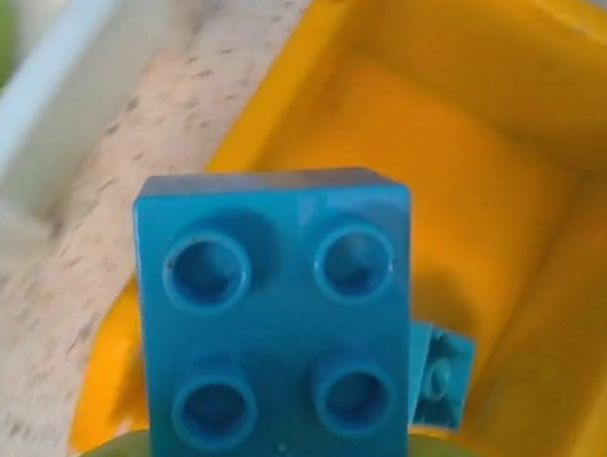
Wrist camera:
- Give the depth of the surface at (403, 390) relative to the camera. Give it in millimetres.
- roughly 77 millimetres
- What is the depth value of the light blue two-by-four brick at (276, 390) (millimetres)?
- roughly 75 millimetres
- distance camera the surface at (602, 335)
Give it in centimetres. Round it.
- roughly 19 centimetres
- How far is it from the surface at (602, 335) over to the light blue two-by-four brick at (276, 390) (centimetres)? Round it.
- roughly 14 centimetres
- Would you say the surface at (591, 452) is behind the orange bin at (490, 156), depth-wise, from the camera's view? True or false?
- false
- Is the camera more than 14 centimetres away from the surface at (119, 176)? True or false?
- true
